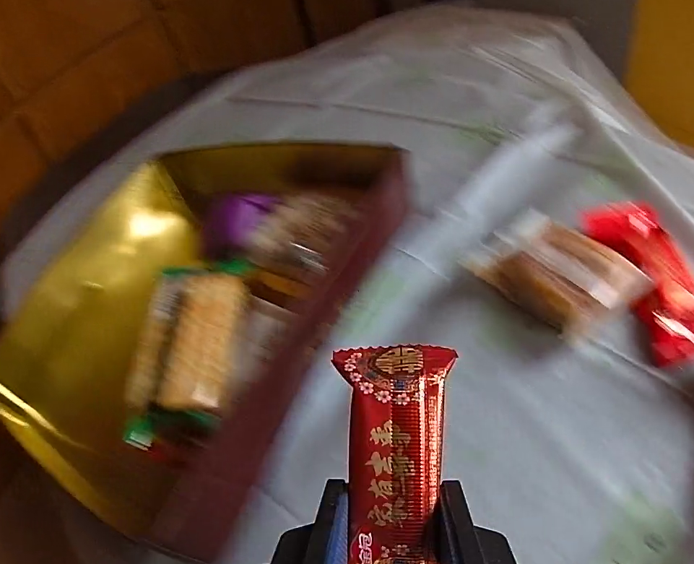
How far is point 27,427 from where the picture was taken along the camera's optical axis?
0.276m

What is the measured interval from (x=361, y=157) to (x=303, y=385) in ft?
0.545

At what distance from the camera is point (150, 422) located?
0.645ft

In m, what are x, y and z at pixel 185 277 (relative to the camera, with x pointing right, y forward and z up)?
(-0.096, 0.253, 0.006)

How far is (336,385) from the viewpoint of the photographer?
0.235 meters

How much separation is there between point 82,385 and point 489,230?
31.8cm

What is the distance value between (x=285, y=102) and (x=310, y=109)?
0.055 metres

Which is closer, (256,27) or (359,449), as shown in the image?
(359,449)

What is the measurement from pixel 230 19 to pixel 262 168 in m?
0.892

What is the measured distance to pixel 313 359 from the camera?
0.748 feet

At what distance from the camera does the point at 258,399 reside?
0.608 feet

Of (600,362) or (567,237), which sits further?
(567,237)

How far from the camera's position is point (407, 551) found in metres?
0.092

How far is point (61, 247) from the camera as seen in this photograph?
0.474 m

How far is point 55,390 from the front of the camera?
0.301m

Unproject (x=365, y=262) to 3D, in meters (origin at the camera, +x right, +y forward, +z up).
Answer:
(0.011, 0.255, 0.011)

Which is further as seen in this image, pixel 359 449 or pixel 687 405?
pixel 687 405

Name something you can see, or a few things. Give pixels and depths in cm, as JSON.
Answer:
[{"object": "red bar", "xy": [398, 472], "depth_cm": 10.1}, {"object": "tan pack", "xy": [560, 277], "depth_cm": 21.8}]
